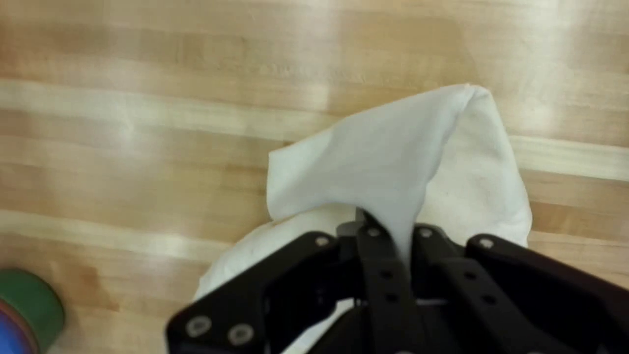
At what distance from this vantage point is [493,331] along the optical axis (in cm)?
7.5

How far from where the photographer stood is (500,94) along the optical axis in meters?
0.275

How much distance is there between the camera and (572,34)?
258 millimetres

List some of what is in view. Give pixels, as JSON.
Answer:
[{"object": "cloth", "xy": [373, 157]}]

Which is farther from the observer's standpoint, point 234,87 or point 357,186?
point 234,87

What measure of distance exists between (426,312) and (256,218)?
263mm

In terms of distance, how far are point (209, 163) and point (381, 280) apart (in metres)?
0.263

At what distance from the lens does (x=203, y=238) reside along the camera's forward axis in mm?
355

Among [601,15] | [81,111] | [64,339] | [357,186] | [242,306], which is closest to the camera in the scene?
[242,306]

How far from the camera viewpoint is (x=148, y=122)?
0.321m

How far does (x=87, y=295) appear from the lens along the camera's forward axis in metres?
0.398

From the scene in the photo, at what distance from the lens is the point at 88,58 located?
309mm

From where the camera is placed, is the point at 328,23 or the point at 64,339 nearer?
the point at 328,23

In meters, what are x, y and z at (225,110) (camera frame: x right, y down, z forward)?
(-0.076, -0.057, 0.308)

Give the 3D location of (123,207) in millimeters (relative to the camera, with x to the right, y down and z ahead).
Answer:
(-188, 30, 354)

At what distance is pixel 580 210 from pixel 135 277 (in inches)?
16.73

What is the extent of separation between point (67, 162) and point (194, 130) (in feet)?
0.448

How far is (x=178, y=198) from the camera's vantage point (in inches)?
13.53
